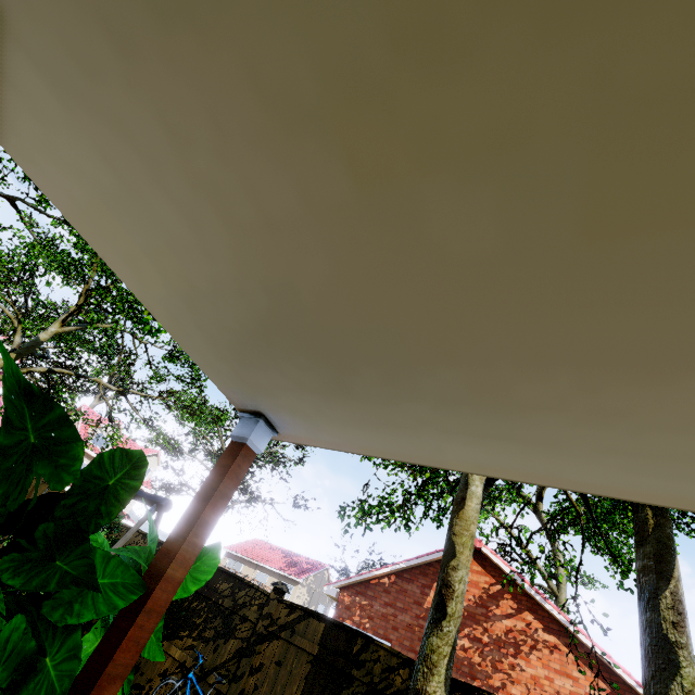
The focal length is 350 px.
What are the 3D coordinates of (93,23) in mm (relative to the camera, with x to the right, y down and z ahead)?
(-621, -794, 852)

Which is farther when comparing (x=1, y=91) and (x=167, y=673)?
(x=167, y=673)

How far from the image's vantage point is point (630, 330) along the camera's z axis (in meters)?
0.91

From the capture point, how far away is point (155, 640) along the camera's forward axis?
1875mm

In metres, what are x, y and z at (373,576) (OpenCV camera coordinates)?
(1.03, 9.21, 14.00)

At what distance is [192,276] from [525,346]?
1266 mm

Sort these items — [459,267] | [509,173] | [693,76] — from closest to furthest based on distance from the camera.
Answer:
[693,76] < [509,173] < [459,267]

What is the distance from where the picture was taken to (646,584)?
7.46 m

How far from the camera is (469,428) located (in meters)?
1.47

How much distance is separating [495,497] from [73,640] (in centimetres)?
1895

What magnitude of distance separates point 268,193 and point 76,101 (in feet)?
2.09

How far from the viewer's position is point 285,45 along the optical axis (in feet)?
2.43

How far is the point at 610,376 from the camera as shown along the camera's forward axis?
3.38ft

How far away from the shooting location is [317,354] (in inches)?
58.8

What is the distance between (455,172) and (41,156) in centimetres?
145

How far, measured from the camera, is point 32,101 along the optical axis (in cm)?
109

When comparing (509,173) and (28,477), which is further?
(28,477)

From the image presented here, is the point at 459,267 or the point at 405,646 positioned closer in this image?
the point at 459,267

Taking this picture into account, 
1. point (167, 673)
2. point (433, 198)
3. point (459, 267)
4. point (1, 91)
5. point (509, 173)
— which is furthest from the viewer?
point (167, 673)

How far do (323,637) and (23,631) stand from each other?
258 inches

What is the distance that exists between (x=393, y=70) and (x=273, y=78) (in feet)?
0.93

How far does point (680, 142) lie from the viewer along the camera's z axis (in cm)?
63

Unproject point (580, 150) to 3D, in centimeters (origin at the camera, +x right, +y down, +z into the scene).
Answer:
(46, -39, 68)
